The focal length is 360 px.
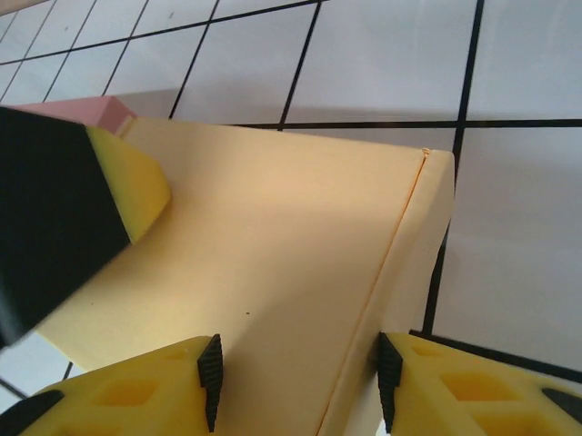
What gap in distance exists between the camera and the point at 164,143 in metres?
0.154

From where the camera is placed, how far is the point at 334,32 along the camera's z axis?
22.6 cm

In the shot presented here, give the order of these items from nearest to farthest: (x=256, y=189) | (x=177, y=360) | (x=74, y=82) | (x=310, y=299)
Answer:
(x=177, y=360)
(x=310, y=299)
(x=256, y=189)
(x=74, y=82)

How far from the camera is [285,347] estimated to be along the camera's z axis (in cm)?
9.4

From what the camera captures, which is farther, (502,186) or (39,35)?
(39,35)

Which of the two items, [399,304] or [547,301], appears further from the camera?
[547,301]

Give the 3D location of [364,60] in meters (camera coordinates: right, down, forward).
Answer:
(0.043, -0.094, 0.208)

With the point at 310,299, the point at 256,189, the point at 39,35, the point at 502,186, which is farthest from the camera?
the point at 39,35

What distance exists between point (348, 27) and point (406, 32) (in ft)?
0.125

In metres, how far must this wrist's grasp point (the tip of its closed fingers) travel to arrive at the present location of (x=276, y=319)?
0.011

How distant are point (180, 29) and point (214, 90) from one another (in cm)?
9.4

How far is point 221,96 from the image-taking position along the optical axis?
251mm

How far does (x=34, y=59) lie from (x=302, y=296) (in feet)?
1.617

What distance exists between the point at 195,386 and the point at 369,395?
4.9 centimetres

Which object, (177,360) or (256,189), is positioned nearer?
(177,360)

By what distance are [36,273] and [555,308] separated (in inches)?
6.47

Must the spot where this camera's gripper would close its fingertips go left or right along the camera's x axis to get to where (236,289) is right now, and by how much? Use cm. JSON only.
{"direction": "left", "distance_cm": 1.8}

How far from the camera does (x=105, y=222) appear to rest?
9.9 centimetres

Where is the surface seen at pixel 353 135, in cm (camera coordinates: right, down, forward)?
(3.4, -4.6, 19.3)

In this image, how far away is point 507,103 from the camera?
6.43 inches

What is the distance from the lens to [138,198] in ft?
0.359

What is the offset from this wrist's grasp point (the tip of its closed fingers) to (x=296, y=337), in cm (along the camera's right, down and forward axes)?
(-0.1, -0.4, 0.1)

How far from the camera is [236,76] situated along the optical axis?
0.251 m

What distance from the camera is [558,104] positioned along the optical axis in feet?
0.504

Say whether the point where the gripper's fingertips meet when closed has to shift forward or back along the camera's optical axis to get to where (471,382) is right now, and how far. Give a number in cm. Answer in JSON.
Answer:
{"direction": "back", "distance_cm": 2.3}

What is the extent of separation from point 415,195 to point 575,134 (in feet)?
0.327

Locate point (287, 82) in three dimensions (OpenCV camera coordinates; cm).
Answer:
(-0.2, -8.9, 22.8)
